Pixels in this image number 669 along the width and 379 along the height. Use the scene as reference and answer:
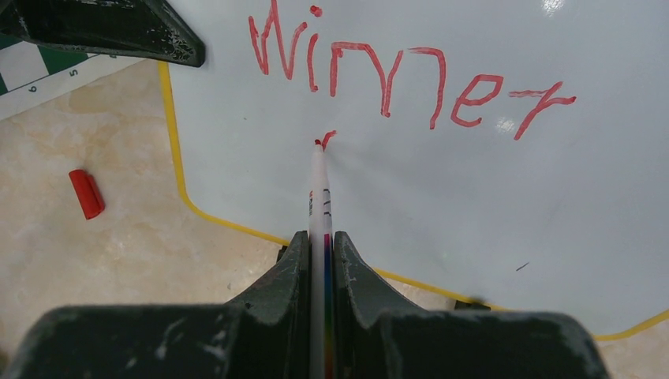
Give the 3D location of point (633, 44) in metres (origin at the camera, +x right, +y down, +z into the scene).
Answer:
(0.115, -0.057, 0.130)

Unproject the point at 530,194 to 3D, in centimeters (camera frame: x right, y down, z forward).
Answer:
(10.7, 0.2, 18.6)

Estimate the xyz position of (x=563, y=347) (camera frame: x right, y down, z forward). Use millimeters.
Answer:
(23, 15, 33)

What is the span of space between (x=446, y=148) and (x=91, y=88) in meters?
0.30

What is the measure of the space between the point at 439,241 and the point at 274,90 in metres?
0.14

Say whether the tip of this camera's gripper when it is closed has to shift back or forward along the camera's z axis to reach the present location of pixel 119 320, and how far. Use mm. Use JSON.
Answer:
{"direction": "back", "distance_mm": 115}

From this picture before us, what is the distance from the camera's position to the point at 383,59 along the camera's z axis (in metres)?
0.16

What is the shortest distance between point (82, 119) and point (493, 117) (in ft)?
1.06

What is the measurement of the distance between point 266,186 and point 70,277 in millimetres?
202

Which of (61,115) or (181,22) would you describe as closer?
(181,22)

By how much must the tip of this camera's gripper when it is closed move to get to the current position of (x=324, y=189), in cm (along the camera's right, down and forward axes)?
(-0.1, -2.1, 1.7)

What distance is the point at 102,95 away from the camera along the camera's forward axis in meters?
0.29

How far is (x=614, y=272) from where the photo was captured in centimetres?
20.9

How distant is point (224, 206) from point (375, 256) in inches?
4.62

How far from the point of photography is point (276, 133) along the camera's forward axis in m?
0.20

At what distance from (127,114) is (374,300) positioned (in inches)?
11.81

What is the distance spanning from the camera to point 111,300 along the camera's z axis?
11.21 inches

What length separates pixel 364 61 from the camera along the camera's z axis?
0.518ft

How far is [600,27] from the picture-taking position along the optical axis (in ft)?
0.42

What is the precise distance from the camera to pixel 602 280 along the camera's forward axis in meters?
0.22

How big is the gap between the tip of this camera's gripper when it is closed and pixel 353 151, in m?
0.06

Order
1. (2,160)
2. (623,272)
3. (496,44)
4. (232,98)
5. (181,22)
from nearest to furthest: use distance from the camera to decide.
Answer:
(496,44) → (181,22) → (232,98) → (623,272) → (2,160)

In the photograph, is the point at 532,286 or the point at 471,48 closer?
the point at 471,48

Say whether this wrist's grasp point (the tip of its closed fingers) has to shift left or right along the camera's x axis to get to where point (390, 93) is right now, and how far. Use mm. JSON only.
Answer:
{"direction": "right", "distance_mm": 31}

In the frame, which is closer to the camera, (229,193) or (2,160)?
(229,193)

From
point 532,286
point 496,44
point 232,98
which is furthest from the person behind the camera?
point 532,286

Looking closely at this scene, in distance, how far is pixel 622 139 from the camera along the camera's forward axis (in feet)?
0.51
